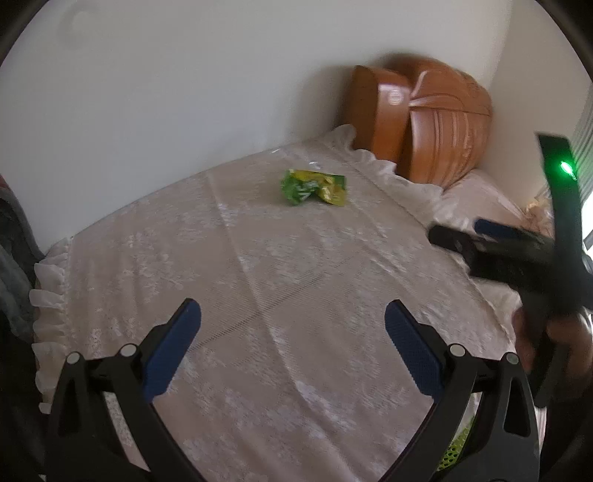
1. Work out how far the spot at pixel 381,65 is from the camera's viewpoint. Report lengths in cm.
40.5cm
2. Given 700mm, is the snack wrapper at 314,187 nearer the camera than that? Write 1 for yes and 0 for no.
1
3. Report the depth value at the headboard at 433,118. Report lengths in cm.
49.9cm
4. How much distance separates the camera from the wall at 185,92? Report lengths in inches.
10.8in
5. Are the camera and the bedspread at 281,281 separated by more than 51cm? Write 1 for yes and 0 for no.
0
